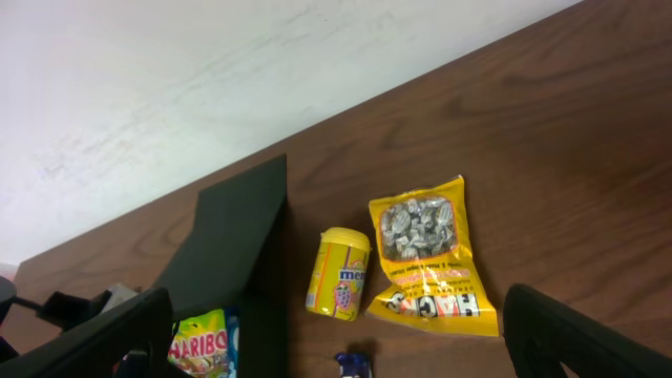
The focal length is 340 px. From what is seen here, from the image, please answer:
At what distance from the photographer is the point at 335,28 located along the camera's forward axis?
1.460 ft

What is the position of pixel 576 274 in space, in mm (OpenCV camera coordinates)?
(213, 76, 294)

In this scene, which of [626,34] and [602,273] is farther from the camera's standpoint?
[626,34]

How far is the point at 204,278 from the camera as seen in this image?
433 millimetres

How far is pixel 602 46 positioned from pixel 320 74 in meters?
0.339

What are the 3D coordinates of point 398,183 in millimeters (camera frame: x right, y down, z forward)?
(82, -5, 427)

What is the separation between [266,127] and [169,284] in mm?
285

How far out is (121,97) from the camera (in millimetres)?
530

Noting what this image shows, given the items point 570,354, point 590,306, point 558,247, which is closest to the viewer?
point 570,354

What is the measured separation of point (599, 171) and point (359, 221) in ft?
0.828

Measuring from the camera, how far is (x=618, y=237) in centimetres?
29.0

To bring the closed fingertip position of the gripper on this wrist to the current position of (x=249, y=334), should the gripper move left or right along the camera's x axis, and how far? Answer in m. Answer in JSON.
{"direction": "left", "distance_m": 0.088}

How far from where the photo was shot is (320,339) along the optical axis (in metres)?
0.387

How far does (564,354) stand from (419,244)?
0.275m

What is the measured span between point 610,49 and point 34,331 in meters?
1.109

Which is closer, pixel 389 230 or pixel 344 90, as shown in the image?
pixel 389 230

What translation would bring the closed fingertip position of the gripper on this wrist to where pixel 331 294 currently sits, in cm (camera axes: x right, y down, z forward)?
(-0.1, 7.4, 25.1)

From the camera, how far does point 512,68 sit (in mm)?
416

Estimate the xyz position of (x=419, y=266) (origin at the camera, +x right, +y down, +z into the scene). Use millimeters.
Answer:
(83, 75, 325)

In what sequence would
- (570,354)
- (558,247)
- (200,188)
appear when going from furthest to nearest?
(200,188) > (558,247) > (570,354)

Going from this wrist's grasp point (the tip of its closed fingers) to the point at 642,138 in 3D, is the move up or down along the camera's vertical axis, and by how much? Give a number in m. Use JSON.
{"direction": "up", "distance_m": 0.081}

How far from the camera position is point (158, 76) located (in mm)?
499

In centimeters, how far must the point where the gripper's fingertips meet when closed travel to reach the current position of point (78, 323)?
26.5

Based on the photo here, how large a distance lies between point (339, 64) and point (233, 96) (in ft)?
0.567

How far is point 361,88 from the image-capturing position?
1.704ft

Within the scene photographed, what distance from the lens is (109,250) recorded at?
2.347ft
